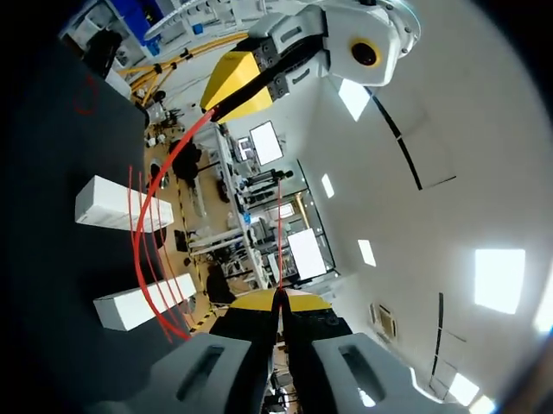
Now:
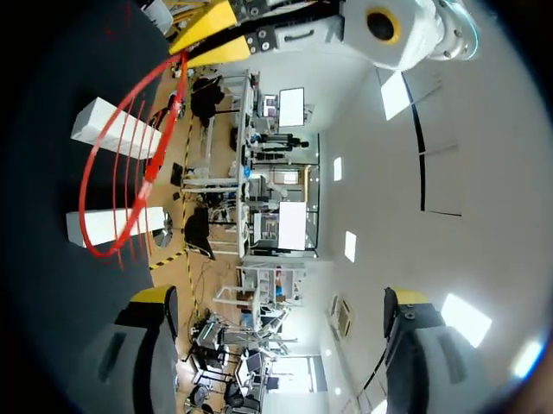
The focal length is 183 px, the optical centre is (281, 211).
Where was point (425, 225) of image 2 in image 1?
[427, 201]
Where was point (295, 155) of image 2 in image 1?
[283, 188]
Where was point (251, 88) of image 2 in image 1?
[223, 137]
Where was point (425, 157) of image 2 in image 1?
[403, 139]
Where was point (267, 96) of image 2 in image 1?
[240, 140]
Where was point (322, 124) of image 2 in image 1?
[298, 149]
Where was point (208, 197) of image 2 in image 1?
[217, 254]
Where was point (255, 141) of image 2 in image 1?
[244, 187]
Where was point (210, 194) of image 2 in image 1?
[218, 250]
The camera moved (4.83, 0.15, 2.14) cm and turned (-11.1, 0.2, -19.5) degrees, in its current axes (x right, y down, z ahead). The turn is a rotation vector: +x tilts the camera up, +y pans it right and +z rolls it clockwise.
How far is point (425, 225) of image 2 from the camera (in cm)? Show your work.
Match in image 1: (427, 201)
Lens distortion: too large to triangulate
Depth by eye ≈ 141.5 cm
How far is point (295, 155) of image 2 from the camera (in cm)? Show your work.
Match in image 1: (283, 188)
Lens distortion: small
Without the rotation = (283, 188) rotated by (11.1, -0.2, 19.5) degrees = (297, 153)
Disparity in x = 297 - 295 = 2 px, too small to triangulate
Depth by eye ≈ 567.5 cm
